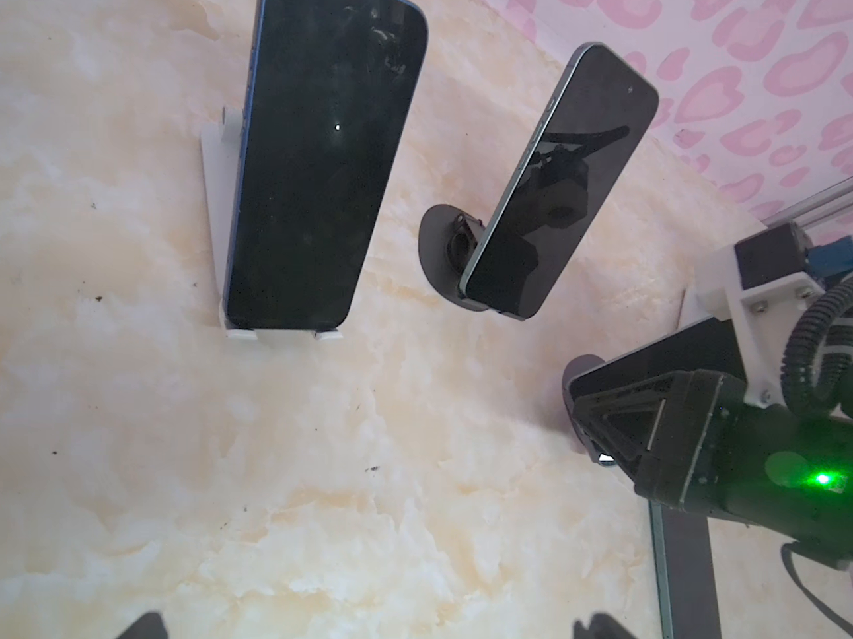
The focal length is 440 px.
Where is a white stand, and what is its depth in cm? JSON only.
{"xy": [222, 134], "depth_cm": 26.3}
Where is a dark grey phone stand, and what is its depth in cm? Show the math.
Location: (451, 230)
Edges: (449, 205), (453, 303)
Apparent size = sqrt((453 - 449)**2 + (303 - 205)**2) = 98 px
Actual size ~ 8.0 cm
Distance from the camera = focal length * actual size / apparent size = 440 * 8.0 / 98 = 35.9 cm
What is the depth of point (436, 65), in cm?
39.8
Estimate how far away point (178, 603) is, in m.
0.21
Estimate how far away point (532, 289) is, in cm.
31.3
